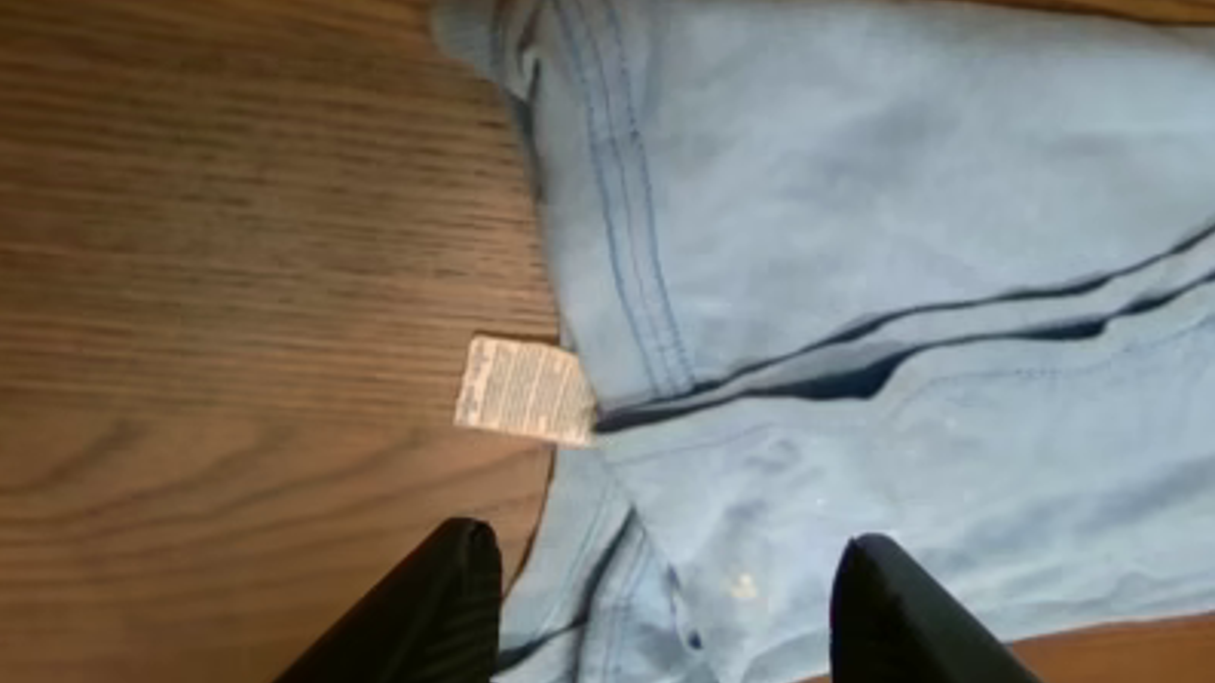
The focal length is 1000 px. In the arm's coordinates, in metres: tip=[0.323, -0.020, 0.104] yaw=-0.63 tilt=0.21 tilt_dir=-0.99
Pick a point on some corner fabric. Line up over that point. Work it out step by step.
Corner fabric: pixel (1130, 307)
Where the gripper would land: (564, 128)
Error right in the picture ≈ 0.128 m
Error up in the picture ≈ -0.055 m
Picture right, in the arm's axes = (cos(yaw), sin(yaw)) = (cos(-0.63), sin(-0.63)) = (0.808, -0.589)
Picture up, in the arm's axes = (-sin(yaw), cos(yaw)) = (0.589, 0.808)
Move = error right × picture right + error up × picture up = 0.128 × (0.808, -0.589) + (-0.055) × (0.589, 0.808) = (0.071, -0.120) m
Goal = tip + move = (0.323, -0.020) + (0.071, -0.120) = (0.394, -0.140) m
Length of the move = √(0.071² + (-0.120)²) = 0.139 m
Already lined up (within 0.02 m)? 0.139 ≥ 0.02, so no
